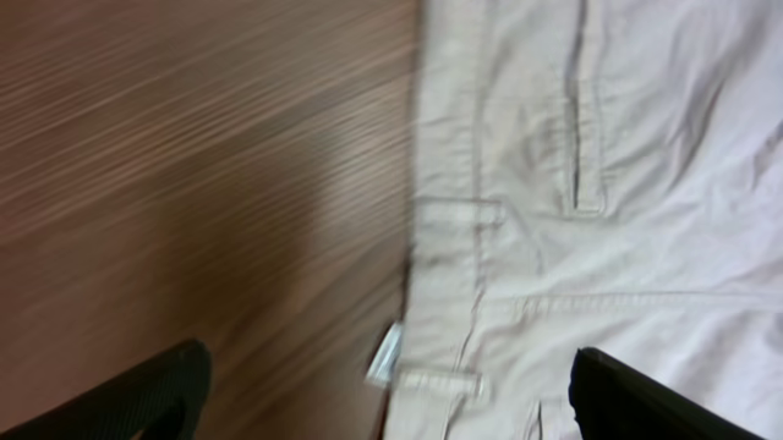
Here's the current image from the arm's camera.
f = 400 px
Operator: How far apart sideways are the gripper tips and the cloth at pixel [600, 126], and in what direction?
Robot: 137 millimeters to the right.
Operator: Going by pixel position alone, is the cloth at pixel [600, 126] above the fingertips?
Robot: Yep.
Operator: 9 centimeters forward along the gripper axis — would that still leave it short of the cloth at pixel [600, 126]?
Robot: Yep.
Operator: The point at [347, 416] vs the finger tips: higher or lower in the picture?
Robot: Lower.
